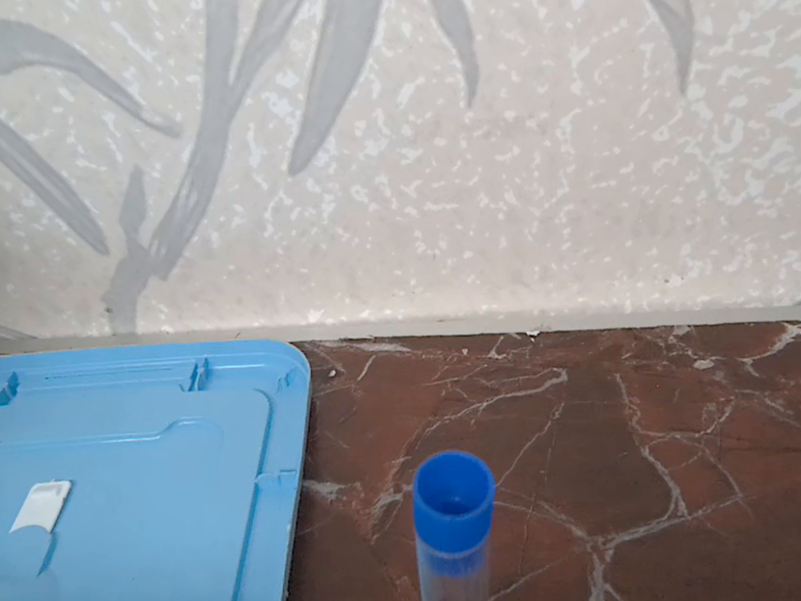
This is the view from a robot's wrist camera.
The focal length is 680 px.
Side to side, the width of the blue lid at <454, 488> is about 1.5 cm.
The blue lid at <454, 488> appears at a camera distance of 13.1 cm.
